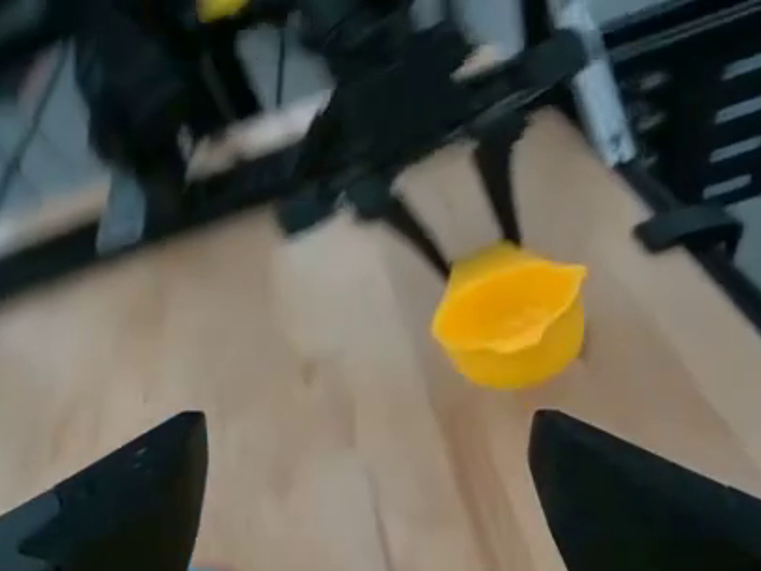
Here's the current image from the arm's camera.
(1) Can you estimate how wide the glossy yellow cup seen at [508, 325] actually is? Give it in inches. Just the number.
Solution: 2.8
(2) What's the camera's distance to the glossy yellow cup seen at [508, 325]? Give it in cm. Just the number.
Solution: 30.0
